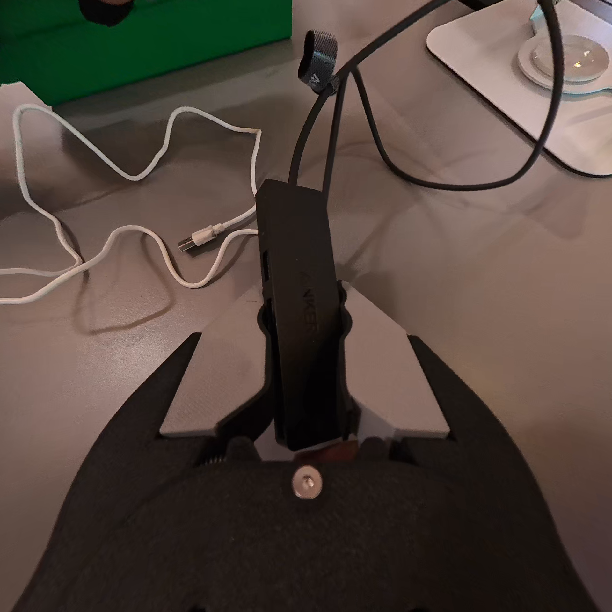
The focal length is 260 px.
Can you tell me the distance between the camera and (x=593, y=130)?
21.3 centimetres

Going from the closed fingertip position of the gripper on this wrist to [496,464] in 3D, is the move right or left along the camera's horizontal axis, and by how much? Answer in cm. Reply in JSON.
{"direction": "right", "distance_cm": 4.2}

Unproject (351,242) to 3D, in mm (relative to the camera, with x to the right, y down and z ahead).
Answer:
(34, -48, 194)

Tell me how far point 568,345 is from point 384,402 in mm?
170

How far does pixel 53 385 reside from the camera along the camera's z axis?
0.552 ft

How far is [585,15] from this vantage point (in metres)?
0.261

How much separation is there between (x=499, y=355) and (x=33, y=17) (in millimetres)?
424

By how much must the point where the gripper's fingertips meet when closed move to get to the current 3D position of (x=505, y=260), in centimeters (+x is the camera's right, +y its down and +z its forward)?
(14.2, -1.8, 3.0)

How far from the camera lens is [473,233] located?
19.1cm

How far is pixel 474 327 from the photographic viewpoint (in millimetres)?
168

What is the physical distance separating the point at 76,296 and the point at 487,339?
0.947 feet

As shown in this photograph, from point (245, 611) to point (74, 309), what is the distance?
0.729ft

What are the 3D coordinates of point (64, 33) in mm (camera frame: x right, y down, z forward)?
(-203, -229, 216)

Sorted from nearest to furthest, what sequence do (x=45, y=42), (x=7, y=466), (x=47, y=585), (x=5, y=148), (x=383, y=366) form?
(x=47, y=585) < (x=383, y=366) < (x=7, y=466) < (x=45, y=42) < (x=5, y=148)

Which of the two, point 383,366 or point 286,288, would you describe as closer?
point 383,366

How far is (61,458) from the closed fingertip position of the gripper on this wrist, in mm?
180

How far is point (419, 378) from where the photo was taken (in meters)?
0.076

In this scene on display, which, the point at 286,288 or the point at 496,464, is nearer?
the point at 496,464

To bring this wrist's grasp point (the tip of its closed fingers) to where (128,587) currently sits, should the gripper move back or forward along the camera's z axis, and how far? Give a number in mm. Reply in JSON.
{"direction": "back", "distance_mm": 115}

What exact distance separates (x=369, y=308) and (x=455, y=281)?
0.352 ft

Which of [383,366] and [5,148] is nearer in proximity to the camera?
[383,366]

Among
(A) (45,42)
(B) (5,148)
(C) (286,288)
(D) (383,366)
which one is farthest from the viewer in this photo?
(B) (5,148)

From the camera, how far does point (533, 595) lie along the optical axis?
38 mm

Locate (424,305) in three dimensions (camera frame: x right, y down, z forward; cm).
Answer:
(8.1, 0.0, 17.5)

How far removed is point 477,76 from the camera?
0.241 meters

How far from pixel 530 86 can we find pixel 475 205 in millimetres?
145

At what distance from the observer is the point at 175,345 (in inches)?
6.84
